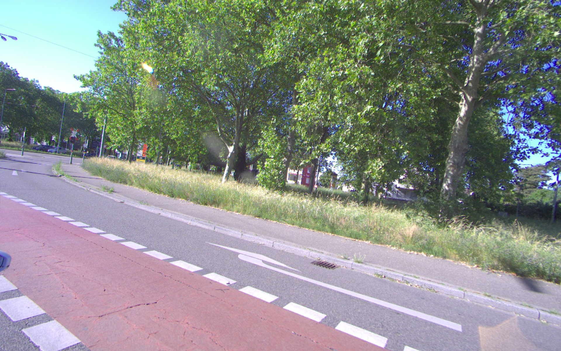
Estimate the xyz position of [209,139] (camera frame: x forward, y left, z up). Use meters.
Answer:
(36.71, 9.16, 5.34)

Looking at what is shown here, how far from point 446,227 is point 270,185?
10.0m

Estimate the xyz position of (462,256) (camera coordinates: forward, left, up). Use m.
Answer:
(7.20, -4.51, -1.76)

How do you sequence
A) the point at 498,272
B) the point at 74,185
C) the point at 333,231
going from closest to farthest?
1. the point at 498,272
2. the point at 333,231
3. the point at 74,185

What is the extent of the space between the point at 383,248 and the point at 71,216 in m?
8.09

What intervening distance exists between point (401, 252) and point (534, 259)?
2.68m

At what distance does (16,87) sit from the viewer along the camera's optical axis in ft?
215

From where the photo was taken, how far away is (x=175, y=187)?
1273cm

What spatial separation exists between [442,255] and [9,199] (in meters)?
12.1

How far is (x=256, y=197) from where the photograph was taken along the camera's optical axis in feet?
34.2

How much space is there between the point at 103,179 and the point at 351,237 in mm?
17623

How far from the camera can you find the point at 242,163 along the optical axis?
120 feet

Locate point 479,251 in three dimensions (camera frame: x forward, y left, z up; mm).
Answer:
(7228, -4949, -1642)

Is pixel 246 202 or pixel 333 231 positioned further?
pixel 246 202

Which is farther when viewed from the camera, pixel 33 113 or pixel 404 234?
pixel 33 113

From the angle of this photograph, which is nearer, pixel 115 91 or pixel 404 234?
pixel 404 234

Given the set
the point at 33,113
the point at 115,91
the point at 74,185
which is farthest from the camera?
the point at 33,113

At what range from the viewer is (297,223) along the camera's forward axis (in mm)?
9557

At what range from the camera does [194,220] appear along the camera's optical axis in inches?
340

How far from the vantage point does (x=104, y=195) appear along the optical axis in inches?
485

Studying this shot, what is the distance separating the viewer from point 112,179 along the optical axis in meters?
17.5

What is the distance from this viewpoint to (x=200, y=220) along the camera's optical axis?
8.71 metres

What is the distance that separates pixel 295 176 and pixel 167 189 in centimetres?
6454
